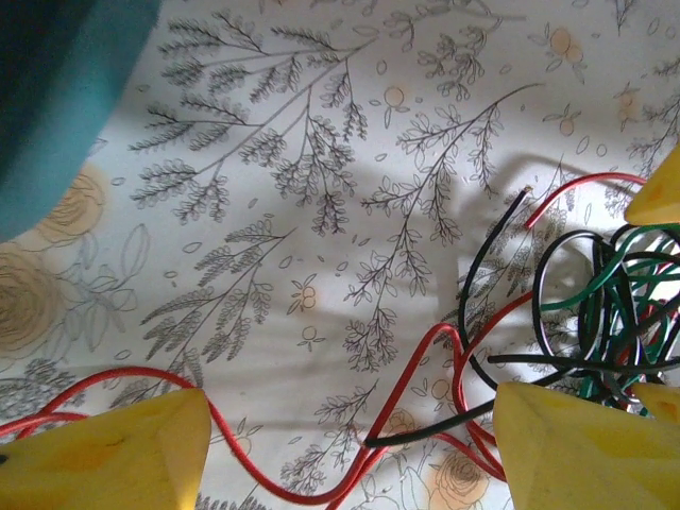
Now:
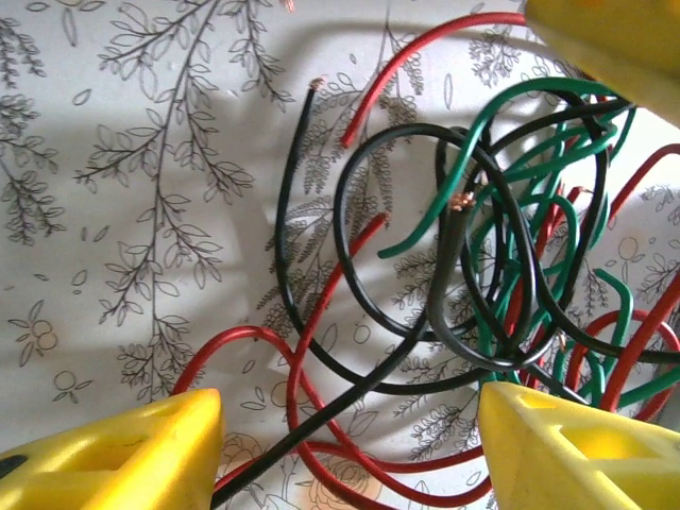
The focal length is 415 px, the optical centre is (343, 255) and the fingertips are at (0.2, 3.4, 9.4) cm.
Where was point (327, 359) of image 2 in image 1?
[480, 371]
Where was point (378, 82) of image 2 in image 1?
[552, 197]
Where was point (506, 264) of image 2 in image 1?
[610, 337]
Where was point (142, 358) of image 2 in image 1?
[361, 333]
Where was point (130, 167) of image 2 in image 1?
[393, 205]
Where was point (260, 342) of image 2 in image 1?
[438, 345]
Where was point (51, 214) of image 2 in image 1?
[340, 220]
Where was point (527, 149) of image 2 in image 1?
[630, 264]
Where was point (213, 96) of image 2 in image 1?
[452, 177]
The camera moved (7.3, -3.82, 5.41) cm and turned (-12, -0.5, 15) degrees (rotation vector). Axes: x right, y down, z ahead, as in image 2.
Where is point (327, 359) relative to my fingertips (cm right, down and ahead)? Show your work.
Same point in image 1: (480, 371)
Lens distortion: small
With the camera's turn undone = (480, 371) rotated by (12, 0.5, -15) degrees = (494, 244)
Shift in x = 494 − 327 = 167 px
Pixels from centre = 494 − 343 = 151 px
Depth = (focal length × move right − pixels from centre × move ahead) / shift = (415 × 7.3 − 151 × 5.41) / 167 = (3029.5 − 816.91) / 167 = 2212.59 / 167 = 13.2 cm
Right of the camera = (x − centre x) × depth / focal length = (327 − 343) × 13.2 / 415 = -0.5 cm
Down from the camera = (y − centre y) × depth / focal length = (359 − 255) × 13.2 / 415 = 3.3 cm
Offset = (right, down, depth) − fingertips = (-0.5, 3.3, 13.2) − (0.2, 3.4, 9.4) = (-0.7, -0.1, 3.8) cm
Is that point where the fingertips would close? no
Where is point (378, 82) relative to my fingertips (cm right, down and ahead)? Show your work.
Same point in image 1: (552, 197)
Lens distortion: small
With the camera's turn undone = (552, 197) rotated by (12, 0.5, -15) degrees = (535, 47)
Shift in x = 535 − 378 = 157 px
Pixels from centre = 535 − 343 = 192 px
Depth = (focal length × move right − pixels from centre × move ahead) / shift = (415 × 7.3 − 192 × 5.41) / 157 = (3029.5 − 1038.72) / 157 = 1990.78 / 157 = 12.7 cm
Right of the camera = (x − centre x) × depth / focal length = (378 − 343) × 12.7 / 415 = 1.1 cm
Down from the camera = (y − centre y) × depth / focal length = (82 − 255) × 12.7 / 415 = -5.3 cm
Offset = (right, down, depth) − fingertips = (1.1, -5.3, 12.7) − (0.2, 3.4, 9.4) = (0.9, -8.7, 3.3) cm
Is that point where the fingertips would close? no
